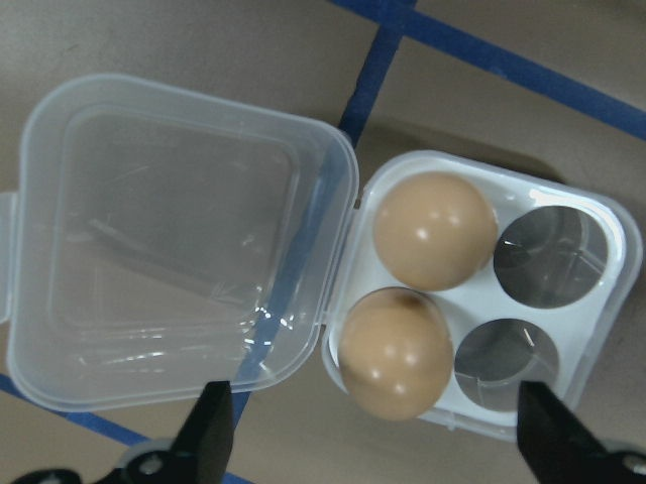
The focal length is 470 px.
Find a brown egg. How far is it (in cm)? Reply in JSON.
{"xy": [396, 348], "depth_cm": 15.5}
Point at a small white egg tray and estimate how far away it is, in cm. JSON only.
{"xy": [577, 327], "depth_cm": 17.6}
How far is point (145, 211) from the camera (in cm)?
20.7
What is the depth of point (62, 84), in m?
0.198
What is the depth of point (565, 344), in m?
0.179
